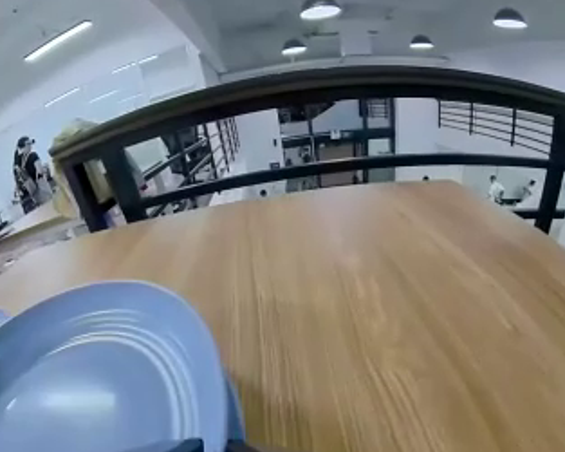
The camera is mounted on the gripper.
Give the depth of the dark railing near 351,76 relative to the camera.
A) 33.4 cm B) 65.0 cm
B) 65.0 cm
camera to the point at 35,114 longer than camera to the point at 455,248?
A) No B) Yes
B) Yes
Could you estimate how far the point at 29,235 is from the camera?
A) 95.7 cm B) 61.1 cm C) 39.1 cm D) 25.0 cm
A) 95.7 cm
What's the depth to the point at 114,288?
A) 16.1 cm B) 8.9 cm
A) 16.1 cm
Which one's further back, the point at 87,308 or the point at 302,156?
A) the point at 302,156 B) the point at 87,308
A) the point at 302,156
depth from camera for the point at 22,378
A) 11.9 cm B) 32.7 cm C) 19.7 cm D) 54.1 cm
A) 11.9 cm
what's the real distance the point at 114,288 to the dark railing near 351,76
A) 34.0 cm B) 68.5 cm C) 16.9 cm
B) 68.5 cm
